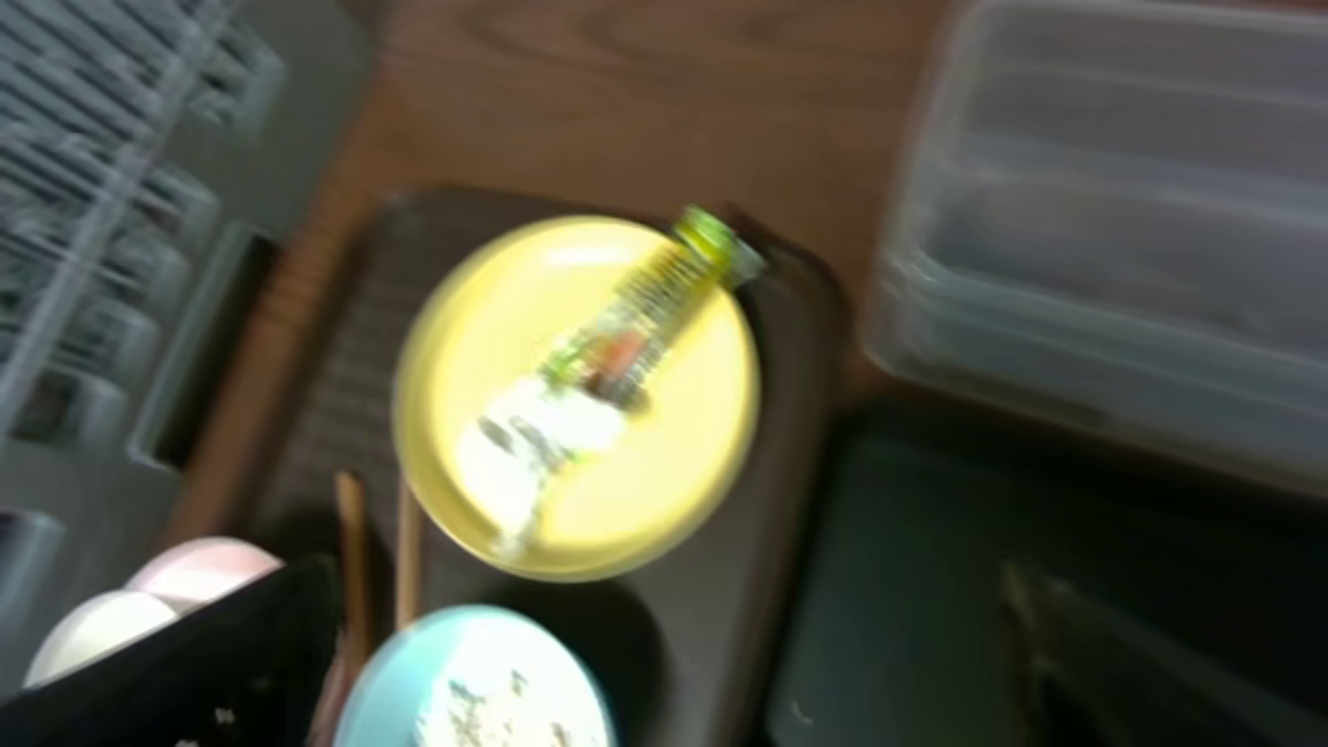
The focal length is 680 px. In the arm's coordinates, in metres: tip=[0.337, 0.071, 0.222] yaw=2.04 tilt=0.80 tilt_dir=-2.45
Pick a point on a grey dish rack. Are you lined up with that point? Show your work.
Grey dish rack: at (177, 100)
Going straight down, the gripper lands at: (767, 615)
Offset right in the image ≈ -0.299 m
Offset up in the image ≈ 0.259 m
Image right, in the arm's axes = (cos(yaw), sin(yaw)) = (cos(2.04), sin(2.04)) = (-0.452, 0.892)
Image up, in the arm's axes = (-sin(yaw), cos(yaw)) = (-0.892, -0.452)
Move = offset right × image right + offset up × image up = -0.299 × (-0.452, 0.892) + 0.259 × (-0.892, -0.452) = (-0.096, -0.384) m
New position = tip + move = (0.337, 0.071) + (-0.096, -0.384) = (0.241, -0.313) m
Length of the move = √((-0.096)² + (-0.384)²) = 0.396 m
Lined up (within 0.02 m)? 0.396 ≥ 0.02, so no
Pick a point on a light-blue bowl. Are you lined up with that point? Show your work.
Light-blue bowl: at (472, 644)
Going straight down, the gripper lands at: (767, 615)
Offset right in the image ≈ -0.140 m
Offset up in the image ≈ -0.014 m
Image right, in the arm's axes = (cos(yaw), sin(yaw)) = (cos(2.04), sin(2.04)) = (-0.452, 0.892)
Image up, in the arm's axes = (-sin(yaw), cos(yaw)) = (-0.892, -0.452)
Move = offset right × image right + offset up × image up = -0.140 × (-0.452, 0.892) + (-0.014) × (-0.892, -0.452) = (0.076, -0.119) m
New position = tip + move = (0.337, 0.071) + (0.076, -0.119) = (0.413, -0.048) m
Length of the move = √(0.076² + (-0.119)²) = 0.141 m
Lined up (within 0.02 m)? 0.141 ≥ 0.02, so no
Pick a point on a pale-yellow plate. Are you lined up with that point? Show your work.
Pale-yellow plate: at (528, 289)
Going straight down, the gripper lands at: (767, 615)
Offset right in the image ≈ -0.125 m
Offset up in the image ≈ 0.171 m
Image right, in the arm's axes = (cos(yaw), sin(yaw)) = (cos(2.04), sin(2.04)) = (-0.452, 0.892)
Image up, in the arm's axes = (-sin(yaw), cos(yaw)) = (-0.892, -0.452)
Move = offset right × image right + offset up × image up = -0.125 × (-0.452, 0.892) + 0.171 × (-0.892, -0.452) = (-0.096, -0.189) m
New position = tip + move = (0.337, 0.071) + (-0.096, -0.189) = (0.241, -0.118) m
Length of the move = √((-0.096)² + (-0.189)²) = 0.212 m
Lined up (within 0.02 m)? 0.212 ≥ 0.02, so no
